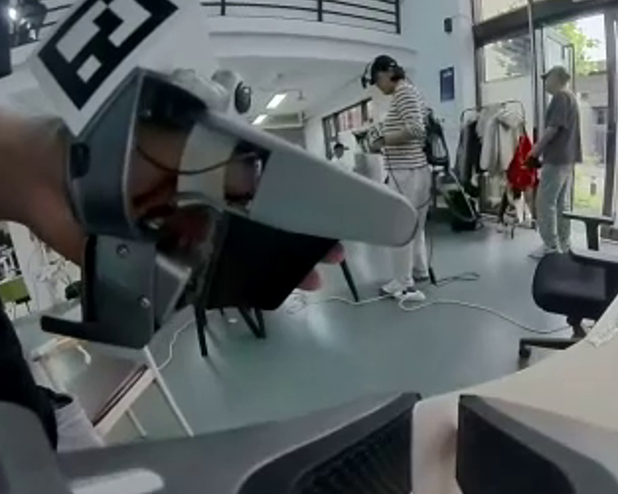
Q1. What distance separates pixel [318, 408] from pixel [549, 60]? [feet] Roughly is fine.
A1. ~12 feet

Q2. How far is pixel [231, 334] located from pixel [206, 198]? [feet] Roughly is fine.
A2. Best guess: 6 feet.

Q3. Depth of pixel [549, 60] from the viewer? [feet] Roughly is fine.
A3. I'd estimate 7 feet.

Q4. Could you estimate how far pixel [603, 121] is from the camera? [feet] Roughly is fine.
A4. I'd say 6 feet.

